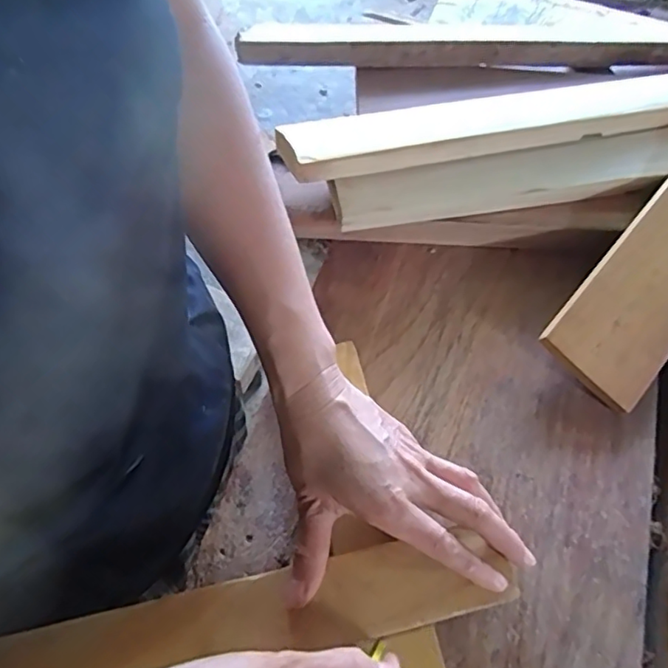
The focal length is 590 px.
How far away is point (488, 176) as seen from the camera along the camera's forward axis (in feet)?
1.67

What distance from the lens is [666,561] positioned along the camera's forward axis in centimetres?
41.0

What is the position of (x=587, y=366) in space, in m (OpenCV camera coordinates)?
(0.189, 0.025, 0.449)

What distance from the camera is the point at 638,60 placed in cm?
64.1

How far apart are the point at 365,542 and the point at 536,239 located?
0.30 metres

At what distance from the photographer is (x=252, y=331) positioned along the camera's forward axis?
353 millimetres

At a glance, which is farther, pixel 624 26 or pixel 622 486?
pixel 624 26

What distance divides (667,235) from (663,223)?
0.01 metres

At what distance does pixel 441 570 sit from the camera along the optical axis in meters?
0.35

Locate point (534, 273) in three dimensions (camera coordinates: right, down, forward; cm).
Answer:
(17.1, -5.1, 51.5)

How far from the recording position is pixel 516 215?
0.52 metres

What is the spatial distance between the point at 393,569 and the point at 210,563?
4.63 inches

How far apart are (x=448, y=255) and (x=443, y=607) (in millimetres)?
294

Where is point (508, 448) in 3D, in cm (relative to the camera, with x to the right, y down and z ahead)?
(12.6, 8.4, 43.4)

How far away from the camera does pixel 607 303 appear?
466mm

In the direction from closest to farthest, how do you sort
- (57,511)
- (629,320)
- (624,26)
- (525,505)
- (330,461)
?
(57,511) → (330,461) → (525,505) → (629,320) → (624,26)

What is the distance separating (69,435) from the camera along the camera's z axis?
265mm

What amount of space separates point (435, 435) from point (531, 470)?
7.1 centimetres

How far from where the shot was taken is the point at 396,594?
1.134 feet

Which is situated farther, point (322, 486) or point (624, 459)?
point (624, 459)

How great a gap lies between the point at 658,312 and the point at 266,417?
309mm

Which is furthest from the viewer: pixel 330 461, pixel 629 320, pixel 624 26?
pixel 624 26

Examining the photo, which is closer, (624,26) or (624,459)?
(624,459)
